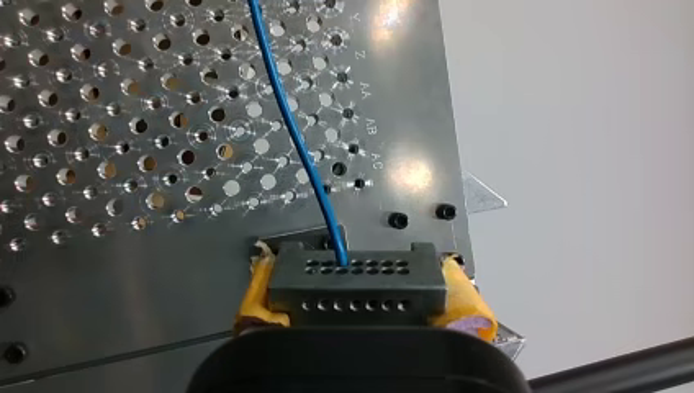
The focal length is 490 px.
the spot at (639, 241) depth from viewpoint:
14in
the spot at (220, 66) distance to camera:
10in
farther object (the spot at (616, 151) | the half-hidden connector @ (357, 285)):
the spot at (616, 151)
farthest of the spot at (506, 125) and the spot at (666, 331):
the spot at (666, 331)
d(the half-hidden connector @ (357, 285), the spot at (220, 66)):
7in
